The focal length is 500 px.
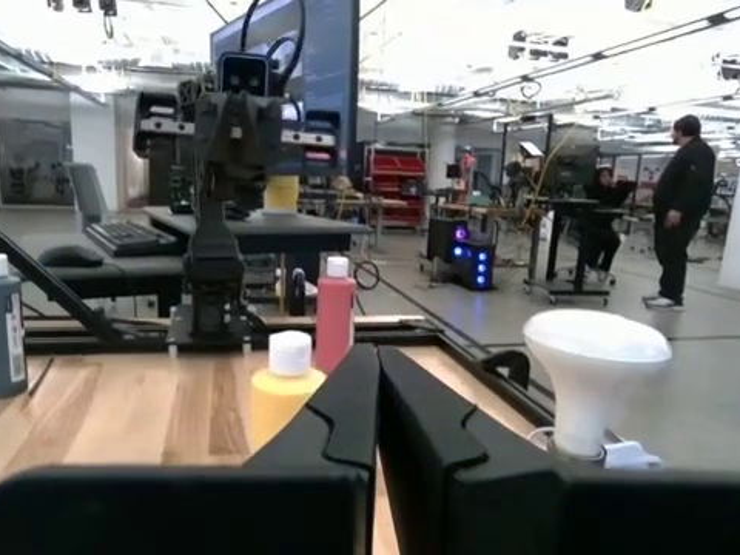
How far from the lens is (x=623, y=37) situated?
5296 mm

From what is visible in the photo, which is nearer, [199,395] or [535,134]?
[199,395]

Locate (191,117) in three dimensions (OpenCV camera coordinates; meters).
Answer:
(-0.167, -0.150, 0.457)

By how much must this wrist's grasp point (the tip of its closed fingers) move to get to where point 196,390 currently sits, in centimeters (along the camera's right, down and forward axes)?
(-21.6, 12.1, 49.2)

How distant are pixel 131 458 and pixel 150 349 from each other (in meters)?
0.29

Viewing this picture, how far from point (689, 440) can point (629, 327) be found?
2631 mm

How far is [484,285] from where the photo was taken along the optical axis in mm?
5269

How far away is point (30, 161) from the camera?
463.9 centimetres

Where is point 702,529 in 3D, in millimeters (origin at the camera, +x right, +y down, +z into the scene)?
(23, 18, 37)

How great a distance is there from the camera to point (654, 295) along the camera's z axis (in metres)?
5.14

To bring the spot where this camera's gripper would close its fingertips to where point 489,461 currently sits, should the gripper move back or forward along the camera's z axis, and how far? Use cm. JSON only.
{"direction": "back", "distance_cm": 4.9}

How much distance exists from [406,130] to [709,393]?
3.83 metres

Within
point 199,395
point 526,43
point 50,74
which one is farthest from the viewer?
point 526,43

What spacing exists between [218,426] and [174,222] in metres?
0.80

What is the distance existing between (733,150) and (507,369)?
251.09 inches

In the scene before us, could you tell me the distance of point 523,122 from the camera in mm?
5503

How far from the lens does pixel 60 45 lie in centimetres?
443.0

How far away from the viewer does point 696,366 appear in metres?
3.53

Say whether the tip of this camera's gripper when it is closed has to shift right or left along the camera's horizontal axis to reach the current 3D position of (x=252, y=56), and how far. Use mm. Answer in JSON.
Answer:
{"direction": "left", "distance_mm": 110}

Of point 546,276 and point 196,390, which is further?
point 546,276

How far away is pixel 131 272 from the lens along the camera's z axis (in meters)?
0.97

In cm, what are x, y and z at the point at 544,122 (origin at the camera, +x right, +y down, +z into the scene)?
(187.2, -167.0, 555.8)

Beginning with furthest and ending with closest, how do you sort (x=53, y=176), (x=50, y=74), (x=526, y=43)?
(x=526, y=43) > (x=53, y=176) > (x=50, y=74)

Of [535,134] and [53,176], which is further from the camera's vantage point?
[535,134]

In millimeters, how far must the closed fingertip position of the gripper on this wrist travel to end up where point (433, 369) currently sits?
644

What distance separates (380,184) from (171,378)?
16.919 ft

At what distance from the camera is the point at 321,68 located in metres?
1.06
